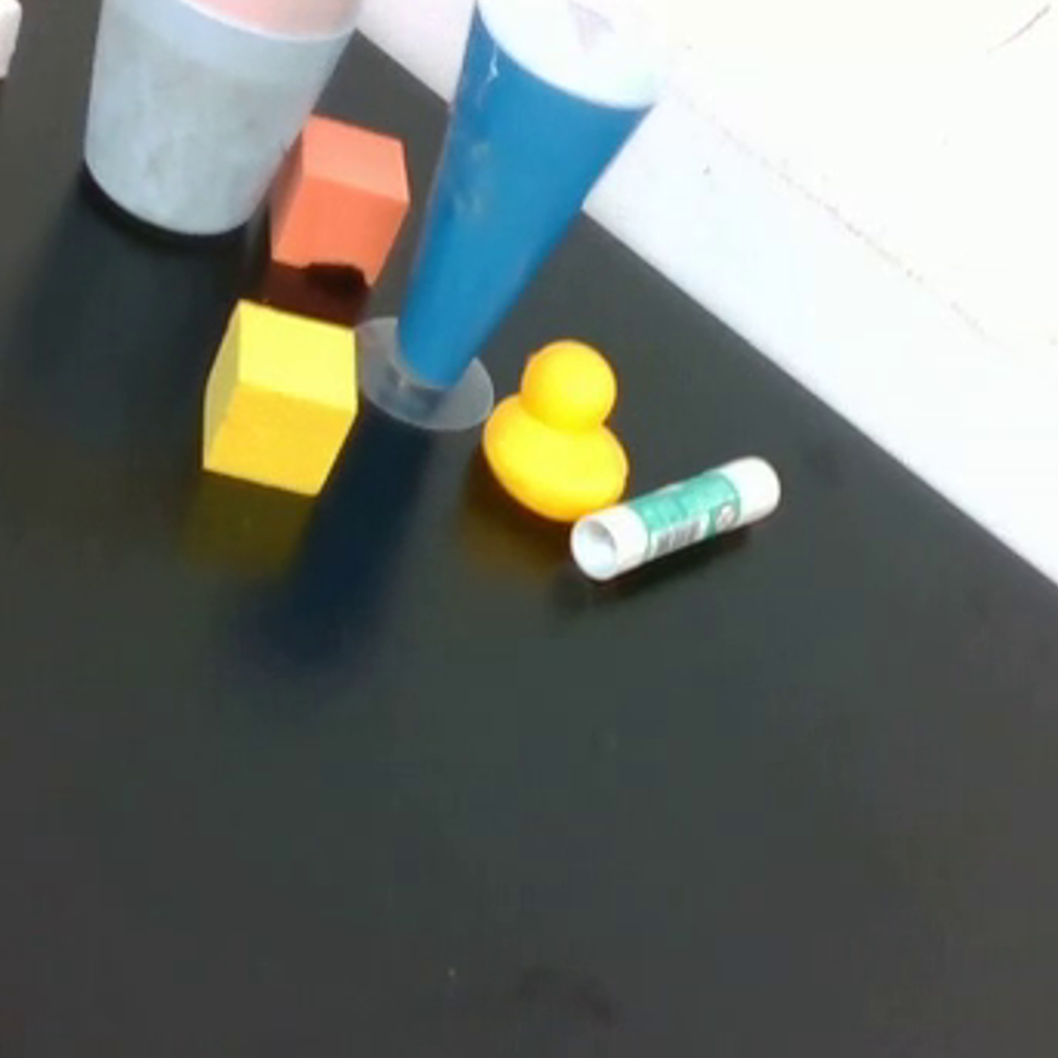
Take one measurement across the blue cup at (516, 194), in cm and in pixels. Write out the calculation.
Actual span ≈ 14.2 cm
Edge pixels: (436, 428), (580, 8)
Span in the image = √((580 - 436)² + (428 - 8)²) = 444 px
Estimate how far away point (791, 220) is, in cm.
71.6
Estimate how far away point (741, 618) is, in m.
0.607
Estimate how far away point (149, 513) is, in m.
0.526
